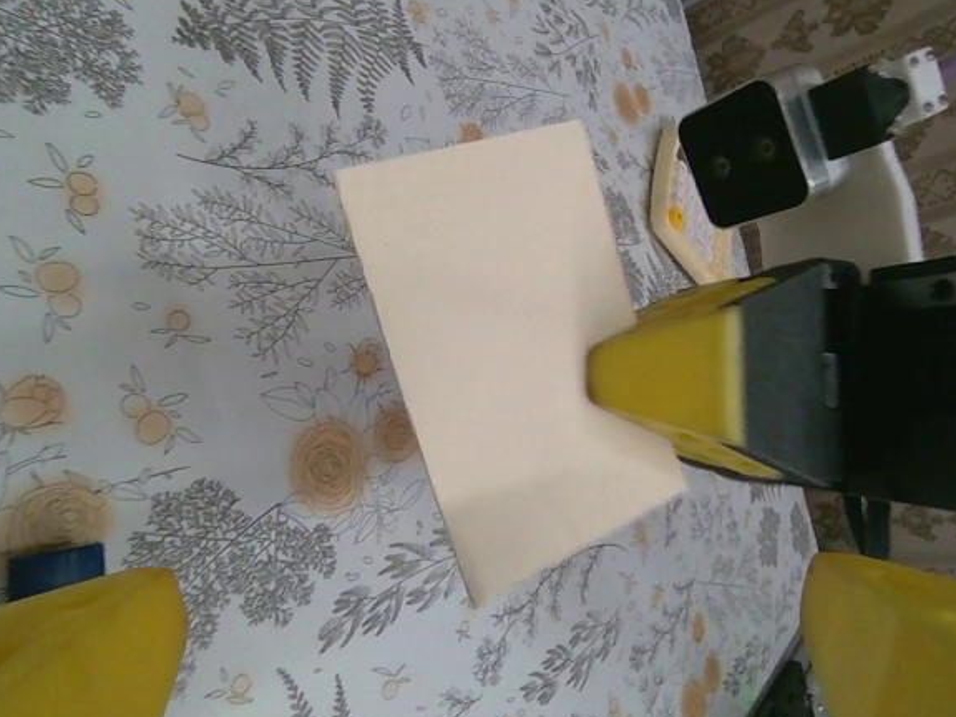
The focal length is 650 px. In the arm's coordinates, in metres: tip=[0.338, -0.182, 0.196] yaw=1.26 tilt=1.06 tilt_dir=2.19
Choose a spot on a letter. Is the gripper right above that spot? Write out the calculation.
Letter: at (495, 331)
Going straight down, the gripper lands at: (92, 584)
Error right in the picture ≈ 0.036 m
Error up in the picture ≈ 0.058 m
Picture right, in the arm's axes = (cos(yaw), sin(yaw)) = (cos(1.26), sin(1.26)) = (0.306, 0.952)
Picture up, in the arm's axes = (-sin(yaw), cos(yaw)) = (-0.952, 0.306)
Move = error right × picture right + error up × picture up = 0.036 × (0.306, 0.952) + 0.058 × (-0.952, 0.306) = (-0.044, 0.052) m
Target = tip + move = (0.338, -0.182) + (-0.044, 0.052) = (0.294, -0.130) m
Length of the move = √((-0.044)² + 0.052²) = 0.068 m
Lined up (within 0.02 m)? 0.068 ≥ 0.02, so no
